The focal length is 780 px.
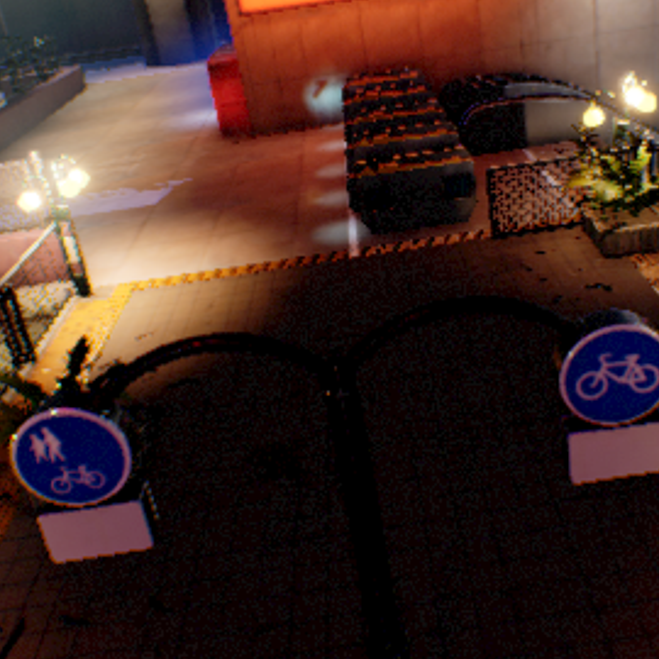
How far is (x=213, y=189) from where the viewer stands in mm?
16711

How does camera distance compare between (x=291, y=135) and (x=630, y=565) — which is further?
(x=291, y=135)

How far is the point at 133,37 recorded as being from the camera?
138ft

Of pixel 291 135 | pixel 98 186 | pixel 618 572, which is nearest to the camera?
pixel 618 572

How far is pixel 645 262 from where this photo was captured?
10.7 m

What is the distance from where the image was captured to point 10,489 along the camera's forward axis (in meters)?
8.82

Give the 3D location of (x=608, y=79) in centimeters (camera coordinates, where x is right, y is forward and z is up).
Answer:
(738, 1930, 665)

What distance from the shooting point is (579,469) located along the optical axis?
13.1 feet

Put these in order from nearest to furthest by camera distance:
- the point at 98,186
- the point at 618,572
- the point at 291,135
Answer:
the point at 618,572
the point at 98,186
the point at 291,135

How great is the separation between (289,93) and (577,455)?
17.2 m

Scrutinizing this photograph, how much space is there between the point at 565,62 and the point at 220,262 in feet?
37.6

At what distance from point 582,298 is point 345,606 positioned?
537 cm

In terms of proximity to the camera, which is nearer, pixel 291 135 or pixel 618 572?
pixel 618 572

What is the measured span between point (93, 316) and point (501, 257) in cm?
621

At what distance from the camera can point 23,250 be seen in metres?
13.2

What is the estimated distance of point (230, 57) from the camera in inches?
772

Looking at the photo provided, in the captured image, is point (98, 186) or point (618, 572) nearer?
point (618, 572)

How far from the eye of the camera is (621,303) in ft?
32.5

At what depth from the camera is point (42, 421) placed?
12.6ft

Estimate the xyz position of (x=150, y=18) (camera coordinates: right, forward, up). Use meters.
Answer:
(-7.45, 31.41, 13.14)

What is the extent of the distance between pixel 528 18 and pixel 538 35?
0.52 metres

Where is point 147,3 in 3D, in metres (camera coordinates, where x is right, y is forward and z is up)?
(-7.42, 30.77, 13.51)

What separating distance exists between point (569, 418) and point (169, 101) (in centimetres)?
2428
